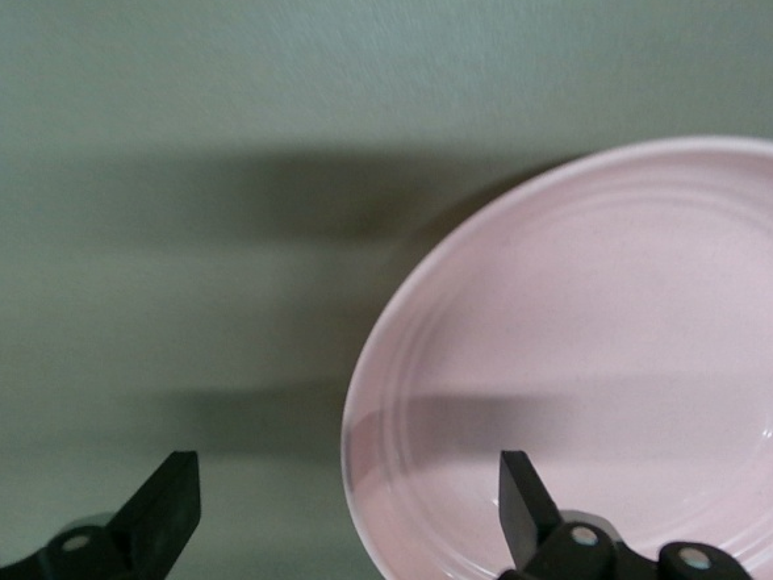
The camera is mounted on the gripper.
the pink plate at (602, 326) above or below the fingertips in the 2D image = above
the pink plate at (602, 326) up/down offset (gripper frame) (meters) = up: 0.04
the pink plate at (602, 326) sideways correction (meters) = right: 0.08
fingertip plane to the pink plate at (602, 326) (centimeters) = 1
